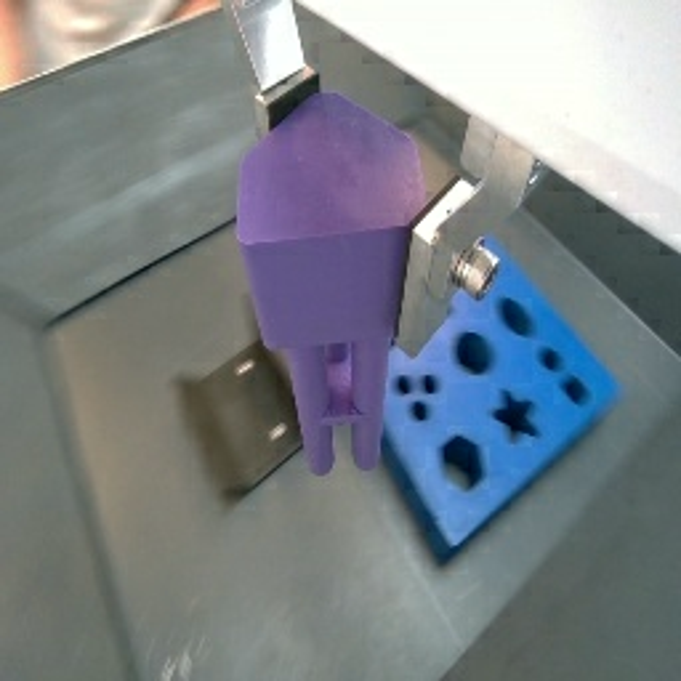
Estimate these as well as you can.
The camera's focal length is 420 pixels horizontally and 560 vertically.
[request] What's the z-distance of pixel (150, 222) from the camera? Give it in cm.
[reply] 56.7 cm.
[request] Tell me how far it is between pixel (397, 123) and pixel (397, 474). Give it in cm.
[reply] 47.5 cm.
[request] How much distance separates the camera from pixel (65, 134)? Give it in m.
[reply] 0.526 m.
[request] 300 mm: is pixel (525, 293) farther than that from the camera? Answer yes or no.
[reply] Yes.
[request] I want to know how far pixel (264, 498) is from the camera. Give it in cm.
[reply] 42.9 cm.
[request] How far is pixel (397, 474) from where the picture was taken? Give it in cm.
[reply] 42.0 cm.
